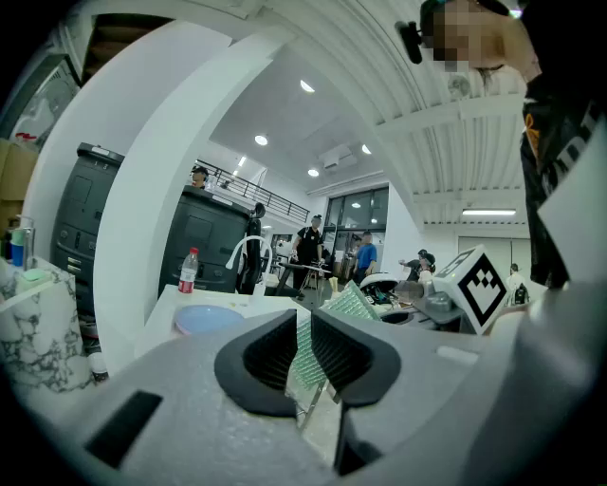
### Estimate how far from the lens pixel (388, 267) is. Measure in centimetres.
437.8

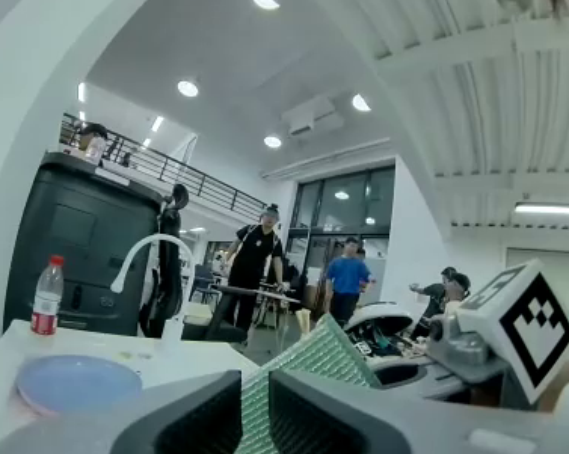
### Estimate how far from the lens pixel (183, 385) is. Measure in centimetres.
7.5

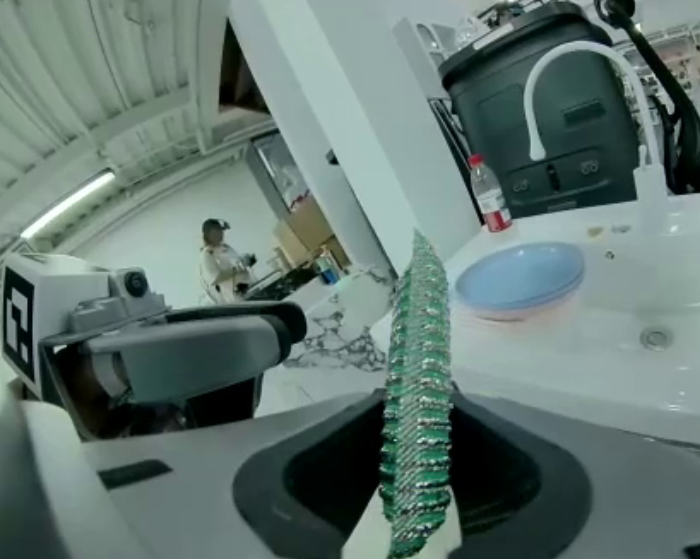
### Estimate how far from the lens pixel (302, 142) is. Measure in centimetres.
147.7

